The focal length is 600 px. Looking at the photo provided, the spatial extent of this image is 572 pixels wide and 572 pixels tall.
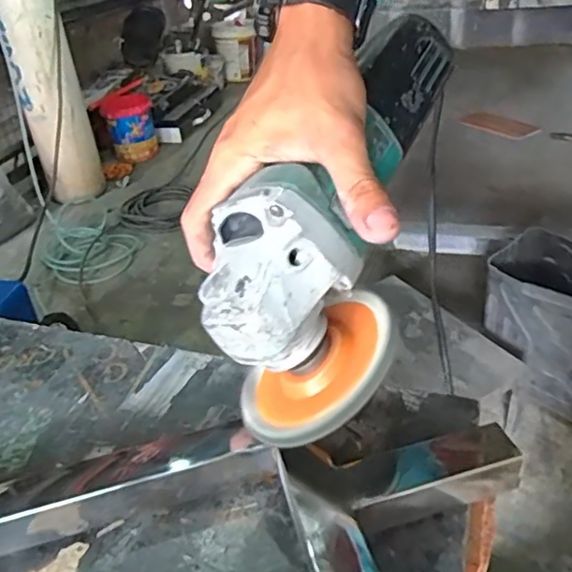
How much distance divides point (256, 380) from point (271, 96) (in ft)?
0.529

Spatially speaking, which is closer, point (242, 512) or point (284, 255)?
point (284, 255)

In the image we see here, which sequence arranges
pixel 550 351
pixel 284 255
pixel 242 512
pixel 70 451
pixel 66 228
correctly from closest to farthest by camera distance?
pixel 284 255
pixel 242 512
pixel 70 451
pixel 550 351
pixel 66 228

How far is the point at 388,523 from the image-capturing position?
30.4cm

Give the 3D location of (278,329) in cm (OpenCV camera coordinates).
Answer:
(-0.4, 2.0, 28.6)

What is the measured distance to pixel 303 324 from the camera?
11.64 inches

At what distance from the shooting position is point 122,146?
265.8cm

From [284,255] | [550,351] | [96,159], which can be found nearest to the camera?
[284,255]

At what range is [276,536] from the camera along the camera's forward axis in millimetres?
308

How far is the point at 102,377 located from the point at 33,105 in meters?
1.959

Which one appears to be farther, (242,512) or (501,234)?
(501,234)

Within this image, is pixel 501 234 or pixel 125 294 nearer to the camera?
pixel 501 234

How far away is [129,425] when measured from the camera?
37.6 cm

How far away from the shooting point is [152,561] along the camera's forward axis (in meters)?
0.303

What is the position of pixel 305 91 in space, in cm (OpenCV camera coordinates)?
(1.0, -9.9, 30.0)

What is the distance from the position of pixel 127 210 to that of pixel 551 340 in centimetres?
161.1

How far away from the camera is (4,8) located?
1938 millimetres

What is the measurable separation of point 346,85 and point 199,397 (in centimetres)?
21.5

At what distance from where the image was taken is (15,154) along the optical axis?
256.1cm

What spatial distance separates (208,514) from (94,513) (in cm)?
6.1

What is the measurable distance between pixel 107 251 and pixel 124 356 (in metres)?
1.661

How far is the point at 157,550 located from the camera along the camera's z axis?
0.307 meters

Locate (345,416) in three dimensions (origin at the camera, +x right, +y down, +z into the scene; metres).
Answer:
(0.028, 0.061, 0.289)
